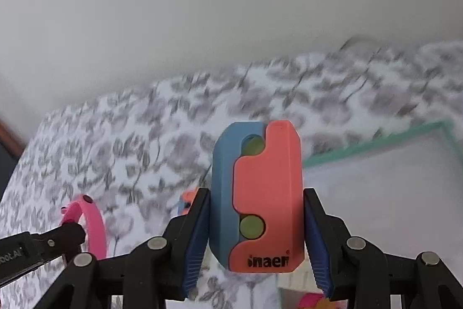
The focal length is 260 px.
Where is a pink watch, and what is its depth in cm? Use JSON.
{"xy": [82, 205], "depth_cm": 15.0}
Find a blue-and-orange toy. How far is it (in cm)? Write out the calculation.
Location: (256, 212)
Endpoints: (210, 196), (303, 196)
Span in pixels = 303 - 210 = 93 px
True span ≈ 4.1 cm
Distance = focal length · true span / span in pixels = 260 · 4.1 / 93 = 11.5 cm
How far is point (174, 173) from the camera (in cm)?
36.7
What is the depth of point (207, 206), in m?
0.109
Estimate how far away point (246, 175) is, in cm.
11.1
